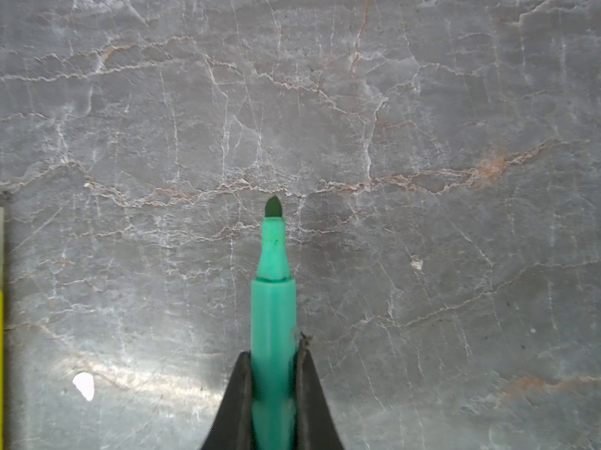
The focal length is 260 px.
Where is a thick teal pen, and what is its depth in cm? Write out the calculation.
Location: (277, 385)
Edges: (251, 327), (295, 327)
Size in the image = 295 - 251 = 44 px
Actual size ≈ 1.3 cm
Distance from the camera = focal length · actual size / size in the image = 260 · 1.3 / 44 = 7.7 cm
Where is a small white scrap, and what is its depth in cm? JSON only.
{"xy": [82, 381], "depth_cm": 11.8}
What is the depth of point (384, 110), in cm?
12.9
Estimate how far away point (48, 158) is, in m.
0.122
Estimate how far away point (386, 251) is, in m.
0.125
